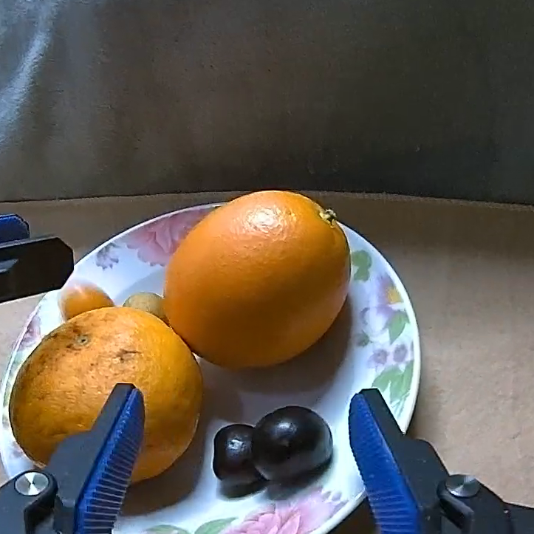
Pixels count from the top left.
Question: Please give distance of the flowered plate at <179, 532> from the dark round fruit at <289, 439>. Tell me briefly.
Answer: 0.051 meters or so.

Question: How wide does the hand have to open to take the dark round fruit at <289, 439>? Tell me briefly.
Answer: Probably around 0.026 meters.

Question: Checking: how far is the flowered plate from my camera right now? Tell me briefly.
Answer: Depth: 0.136 meters.

